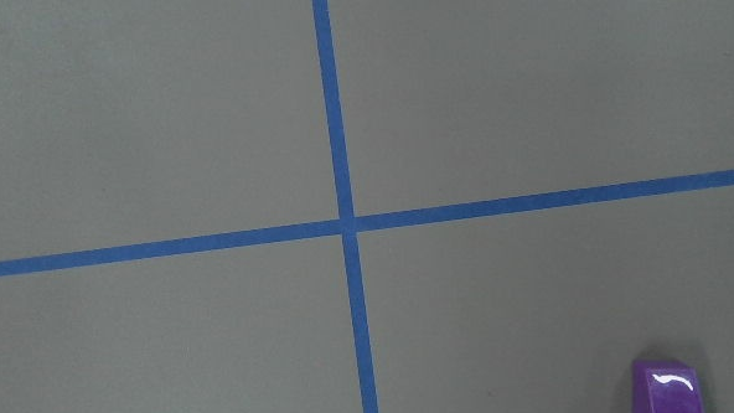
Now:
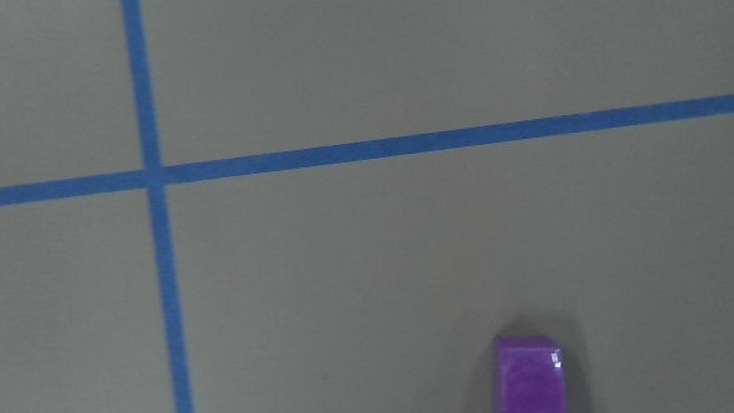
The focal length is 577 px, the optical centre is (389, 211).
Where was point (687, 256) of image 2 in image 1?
out of view
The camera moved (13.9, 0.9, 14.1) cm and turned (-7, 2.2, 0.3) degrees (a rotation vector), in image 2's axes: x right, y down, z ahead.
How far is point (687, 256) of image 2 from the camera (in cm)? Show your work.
In image 1: out of view, so can't triangulate
Depth ≈ 25.5 cm
